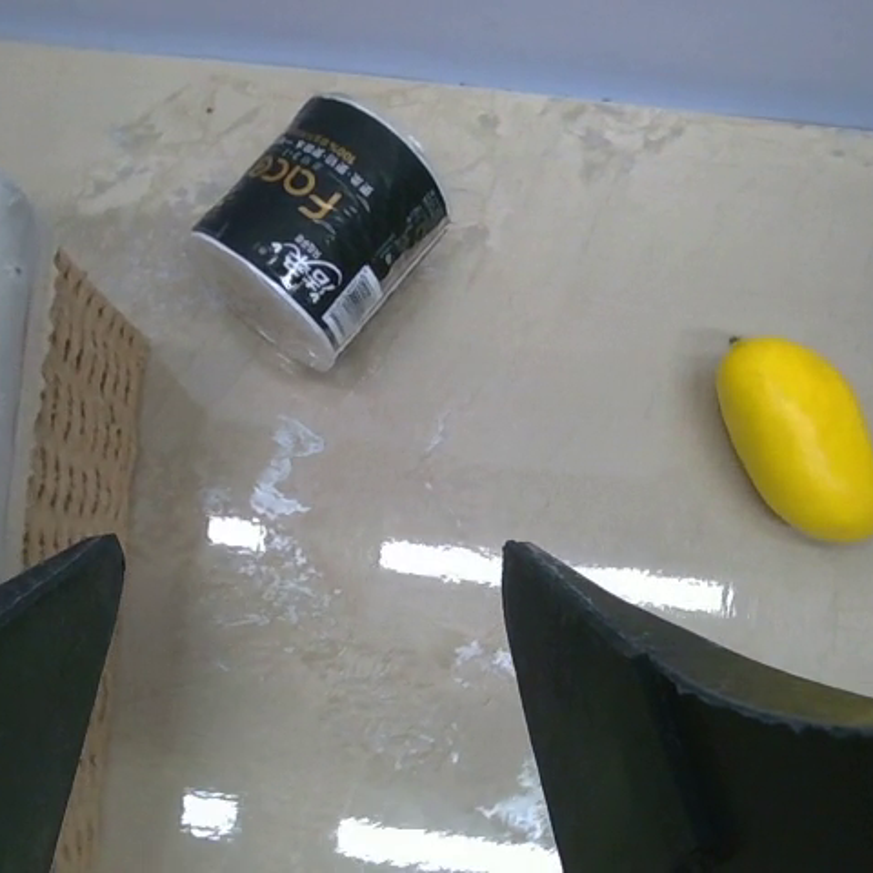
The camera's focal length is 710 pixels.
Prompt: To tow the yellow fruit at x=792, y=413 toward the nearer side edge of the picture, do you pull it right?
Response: Yes.

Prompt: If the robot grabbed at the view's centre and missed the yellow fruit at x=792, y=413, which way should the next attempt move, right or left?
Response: Right.

